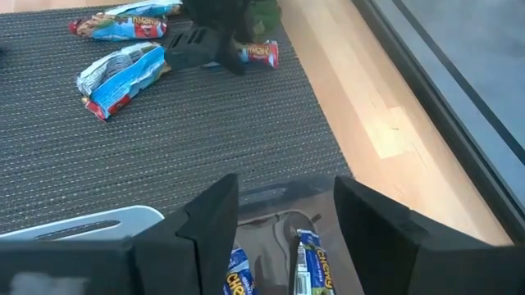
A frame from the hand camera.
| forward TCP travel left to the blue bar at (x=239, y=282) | 8 centimeters |
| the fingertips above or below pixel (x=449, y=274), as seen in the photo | above |
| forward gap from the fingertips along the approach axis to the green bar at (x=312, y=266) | 9 centimeters |
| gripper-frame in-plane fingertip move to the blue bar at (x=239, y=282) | left by 3 centimeters, down by 13 centimeters |
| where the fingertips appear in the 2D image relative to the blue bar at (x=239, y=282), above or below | above |
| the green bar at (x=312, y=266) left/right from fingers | right by 3 centimeters |
